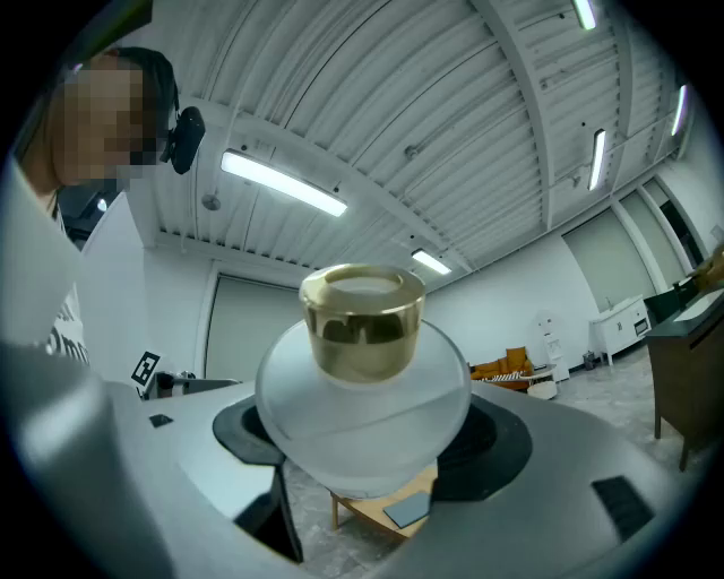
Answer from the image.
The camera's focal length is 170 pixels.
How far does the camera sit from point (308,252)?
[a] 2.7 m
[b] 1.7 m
a
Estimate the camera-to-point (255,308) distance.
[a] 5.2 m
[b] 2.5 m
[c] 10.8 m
b
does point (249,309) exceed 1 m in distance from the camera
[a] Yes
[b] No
a
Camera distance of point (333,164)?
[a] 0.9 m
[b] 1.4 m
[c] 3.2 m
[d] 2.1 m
b
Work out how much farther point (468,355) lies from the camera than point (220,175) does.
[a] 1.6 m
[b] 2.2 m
b
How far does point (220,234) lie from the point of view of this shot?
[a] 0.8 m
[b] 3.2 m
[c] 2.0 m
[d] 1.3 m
c
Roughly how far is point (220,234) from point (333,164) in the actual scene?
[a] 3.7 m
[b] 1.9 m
b
